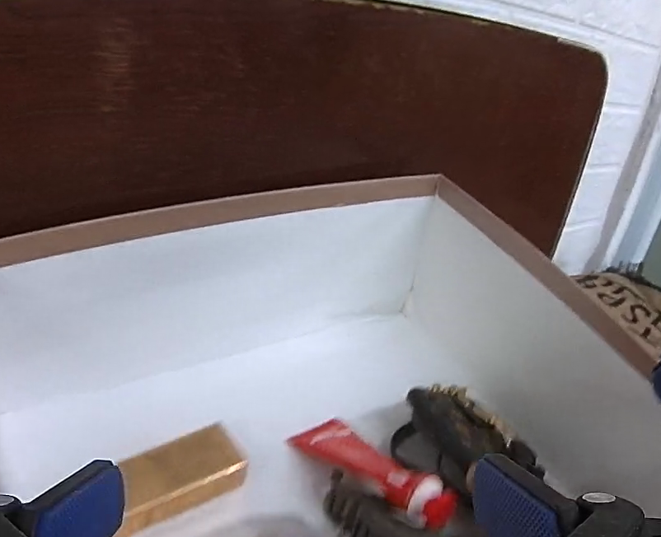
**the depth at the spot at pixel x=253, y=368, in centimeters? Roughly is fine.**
About 39 cm.

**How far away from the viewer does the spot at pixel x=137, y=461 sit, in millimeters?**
I'd say 291 mm.

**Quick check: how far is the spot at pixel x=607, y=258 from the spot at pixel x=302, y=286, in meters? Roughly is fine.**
I get 0.52 m.

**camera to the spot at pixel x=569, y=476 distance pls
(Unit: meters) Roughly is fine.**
Close to 0.34 m.

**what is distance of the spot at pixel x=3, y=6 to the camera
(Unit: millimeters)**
Roughly 223 mm from the viewpoint.

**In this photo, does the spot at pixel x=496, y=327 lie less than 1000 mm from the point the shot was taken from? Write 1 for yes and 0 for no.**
1

